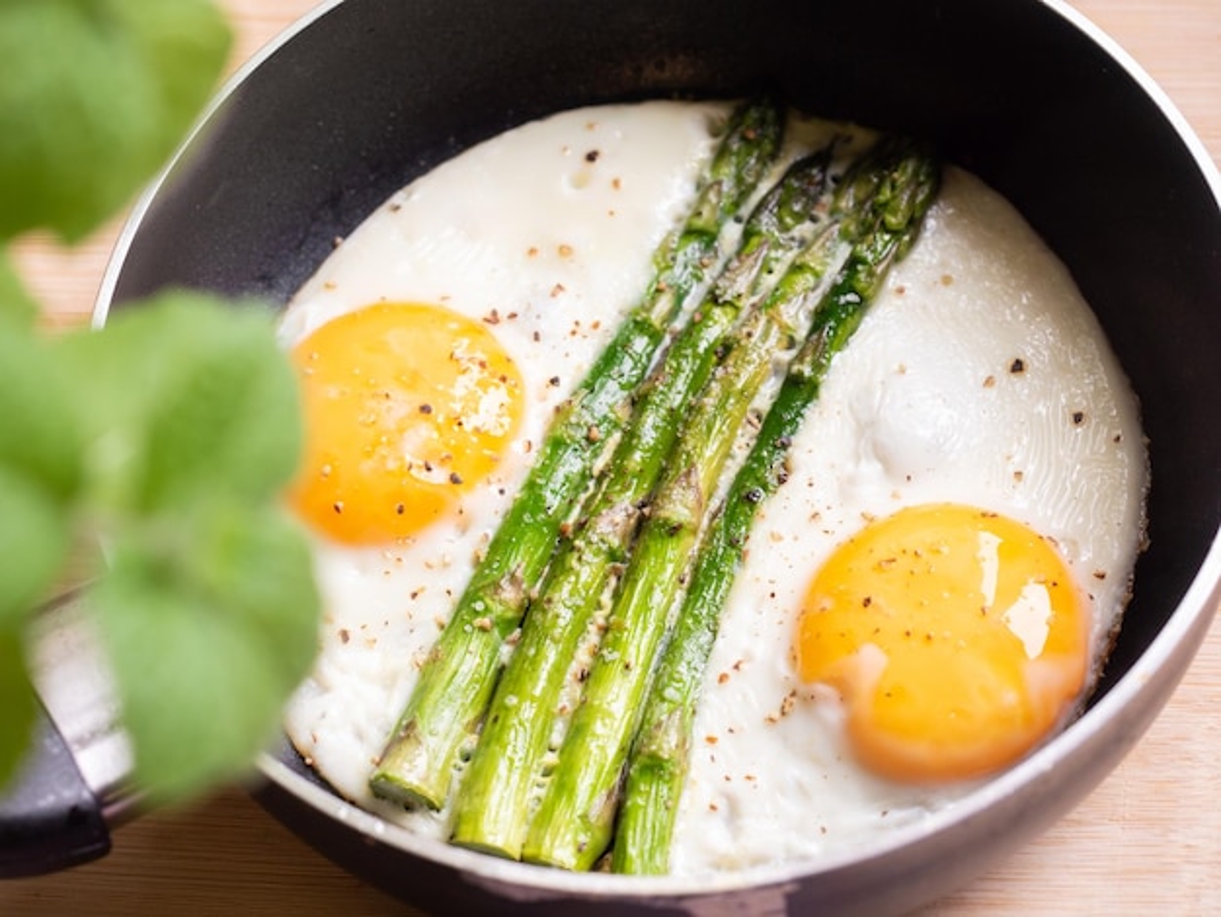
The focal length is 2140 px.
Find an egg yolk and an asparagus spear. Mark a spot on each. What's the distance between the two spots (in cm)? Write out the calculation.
Egg yolk: pixel (945, 640), depth ≈ 33.7 cm
Asparagus spear: pixel (736, 525), depth ≈ 36.2 cm
Offset in the image plane ≈ 3.6 cm
Depth offset = 36.2 - 33.7 = 2.5 cm
Total distance = √(offset in the image plane² + depth offset²) = √(3.6² + 2.5²) = 4.4 cm
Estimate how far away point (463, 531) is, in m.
0.364
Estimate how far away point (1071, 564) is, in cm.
35.6
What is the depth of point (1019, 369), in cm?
37.3
